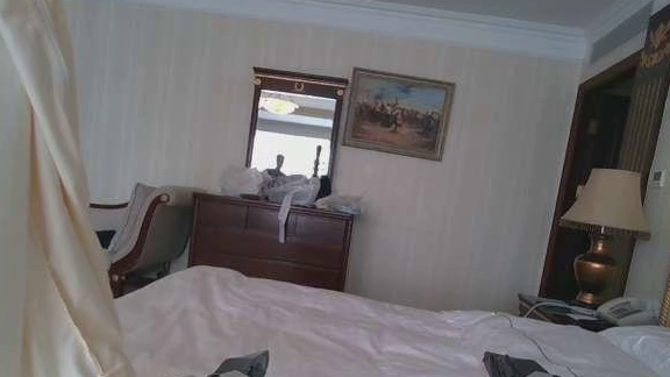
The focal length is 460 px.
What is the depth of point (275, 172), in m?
3.622
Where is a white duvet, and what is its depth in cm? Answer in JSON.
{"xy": [335, 345], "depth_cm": 119.3}
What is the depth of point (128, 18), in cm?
364.4
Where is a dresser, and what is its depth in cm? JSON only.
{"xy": [235, 229], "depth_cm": 329.9}
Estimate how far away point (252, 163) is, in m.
3.684
